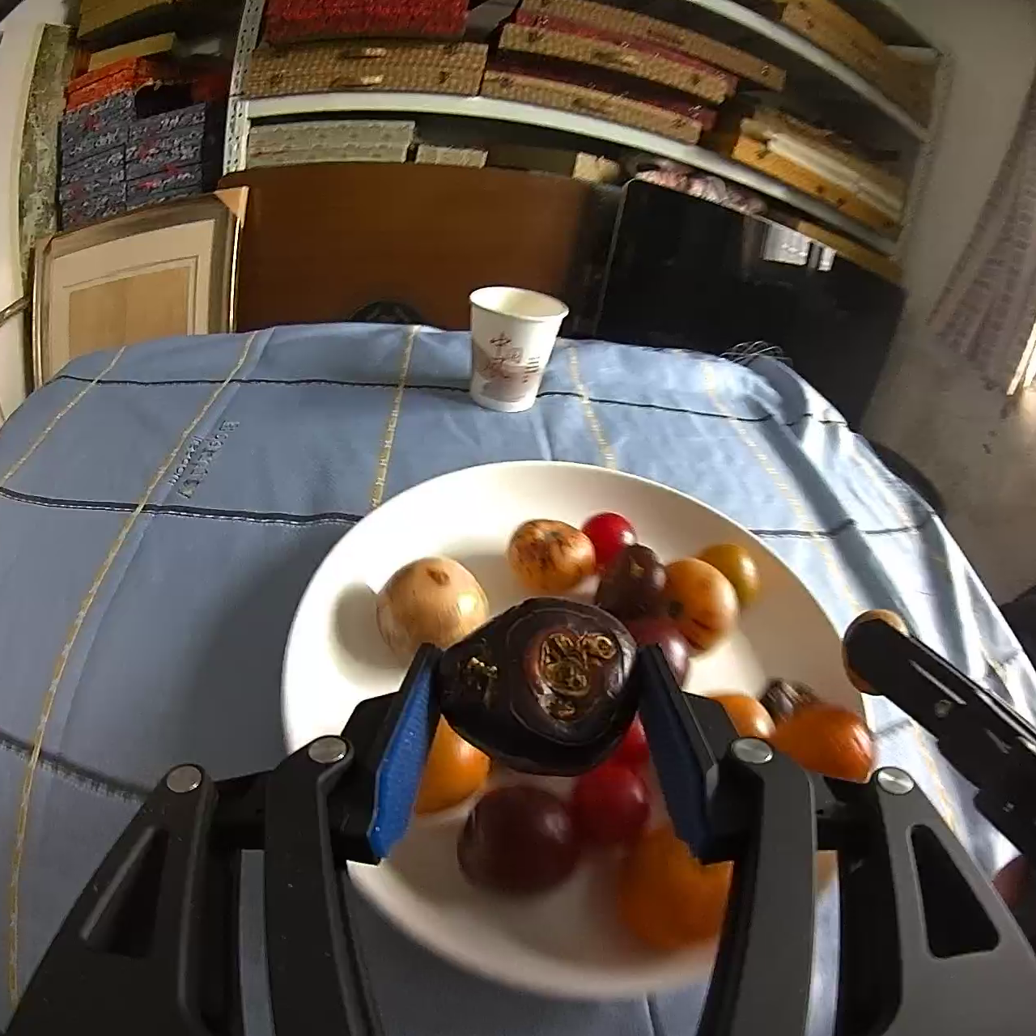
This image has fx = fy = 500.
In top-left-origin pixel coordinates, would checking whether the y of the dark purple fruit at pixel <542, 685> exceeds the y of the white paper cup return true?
yes
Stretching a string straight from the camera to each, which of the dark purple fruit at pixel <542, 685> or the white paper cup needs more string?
the white paper cup
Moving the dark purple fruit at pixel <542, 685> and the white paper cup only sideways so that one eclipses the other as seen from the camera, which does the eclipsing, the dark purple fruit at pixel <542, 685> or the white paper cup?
the dark purple fruit
